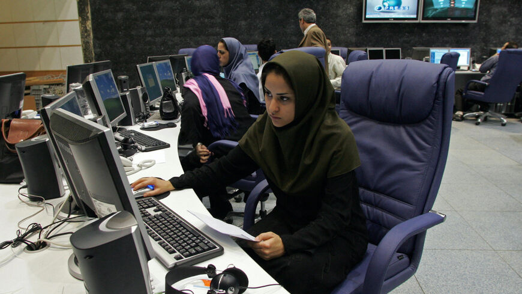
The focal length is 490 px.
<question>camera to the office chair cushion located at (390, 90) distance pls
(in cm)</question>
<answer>Roughly 180.4 cm</answer>
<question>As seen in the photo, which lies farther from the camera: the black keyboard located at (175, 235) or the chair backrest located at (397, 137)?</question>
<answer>The chair backrest</answer>
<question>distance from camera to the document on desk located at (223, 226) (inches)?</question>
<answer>Roughly 58.4 in</answer>
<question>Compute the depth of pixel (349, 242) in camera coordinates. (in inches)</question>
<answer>Roughly 66.5 in</answer>
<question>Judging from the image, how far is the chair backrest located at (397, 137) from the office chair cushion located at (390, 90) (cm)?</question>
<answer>Roughly 17.6 cm</answer>
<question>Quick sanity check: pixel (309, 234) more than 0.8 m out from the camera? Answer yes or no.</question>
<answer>Yes</answer>
